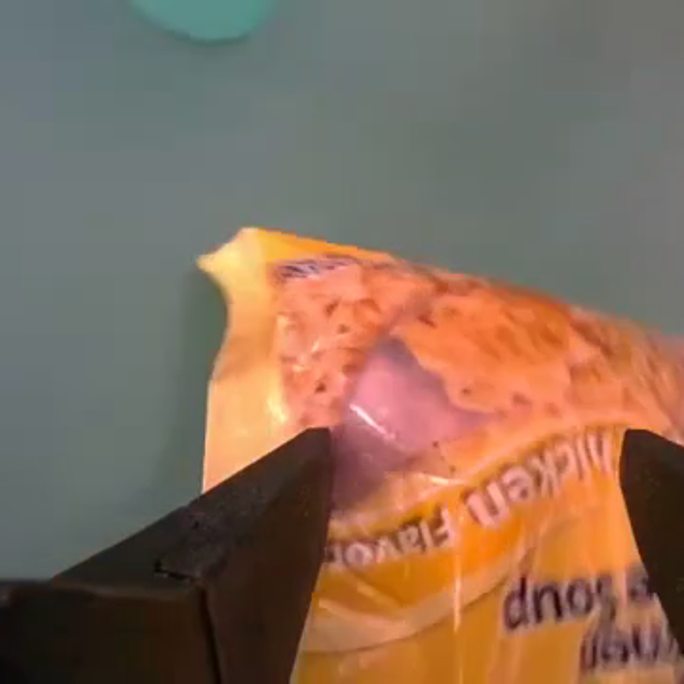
Question: Could you estimate how far the yellow noodle packet at (456, 456) is from the camera? Round it. Spell it out.
Answer: eleven centimetres

